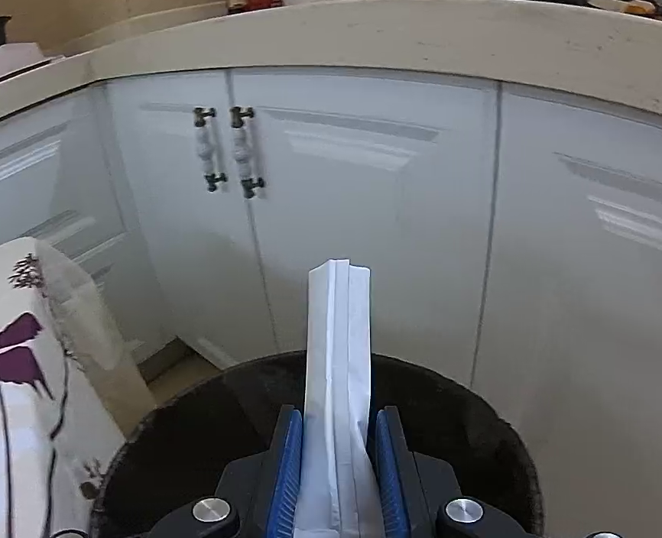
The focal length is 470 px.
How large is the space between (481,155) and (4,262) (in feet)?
1.55

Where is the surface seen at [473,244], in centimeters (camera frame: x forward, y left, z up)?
(42.2, -13.1, 2.3)

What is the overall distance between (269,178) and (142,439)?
369 millimetres

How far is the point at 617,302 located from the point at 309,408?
32.7 cm

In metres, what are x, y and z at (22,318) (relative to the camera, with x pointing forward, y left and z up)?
(0.314, 0.244, -0.034)

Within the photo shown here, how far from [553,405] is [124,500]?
1.321 feet

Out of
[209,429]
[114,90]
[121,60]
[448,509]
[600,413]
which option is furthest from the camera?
[114,90]

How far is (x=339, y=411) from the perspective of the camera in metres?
0.12

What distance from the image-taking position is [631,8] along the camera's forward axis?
0.44 metres

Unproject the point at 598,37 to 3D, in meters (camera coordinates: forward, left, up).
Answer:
(0.238, -0.166, 0.151)

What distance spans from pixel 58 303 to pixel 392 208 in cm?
40.0

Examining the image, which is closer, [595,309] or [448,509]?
[448,509]

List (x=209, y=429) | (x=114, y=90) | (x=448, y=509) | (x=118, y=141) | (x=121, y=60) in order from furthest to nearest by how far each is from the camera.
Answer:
(x=118, y=141) > (x=114, y=90) > (x=121, y=60) > (x=209, y=429) > (x=448, y=509)

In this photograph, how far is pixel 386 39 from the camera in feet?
1.15

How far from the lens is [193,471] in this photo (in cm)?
32.2

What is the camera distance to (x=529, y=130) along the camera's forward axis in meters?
0.33

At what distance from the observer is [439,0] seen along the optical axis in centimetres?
30.0

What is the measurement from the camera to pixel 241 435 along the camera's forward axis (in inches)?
13.73

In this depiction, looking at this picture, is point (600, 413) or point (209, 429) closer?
point (209, 429)

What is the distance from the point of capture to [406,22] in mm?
328

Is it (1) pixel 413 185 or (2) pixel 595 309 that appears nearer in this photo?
(2) pixel 595 309

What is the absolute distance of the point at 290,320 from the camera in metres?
0.70

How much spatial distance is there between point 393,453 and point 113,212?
929 mm
